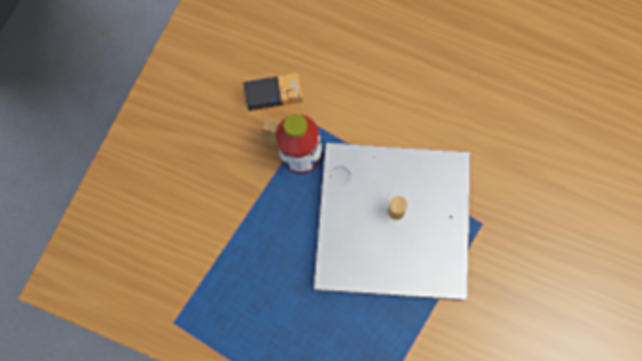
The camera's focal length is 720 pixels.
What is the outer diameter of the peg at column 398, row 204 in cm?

2.5 cm

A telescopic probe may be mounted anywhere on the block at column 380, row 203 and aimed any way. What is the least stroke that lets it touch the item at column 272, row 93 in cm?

8.4 cm

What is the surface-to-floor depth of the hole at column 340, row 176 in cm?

0.8 cm

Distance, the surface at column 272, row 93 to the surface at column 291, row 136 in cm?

14.9 cm

